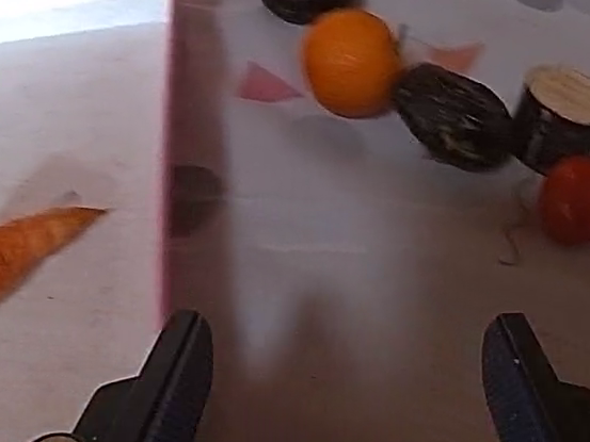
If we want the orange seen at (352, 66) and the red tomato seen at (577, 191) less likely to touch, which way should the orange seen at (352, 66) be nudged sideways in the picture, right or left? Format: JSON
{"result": "left"}
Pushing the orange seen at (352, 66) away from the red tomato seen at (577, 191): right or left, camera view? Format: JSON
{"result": "left"}
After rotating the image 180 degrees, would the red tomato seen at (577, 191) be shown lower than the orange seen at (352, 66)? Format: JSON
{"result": "no"}
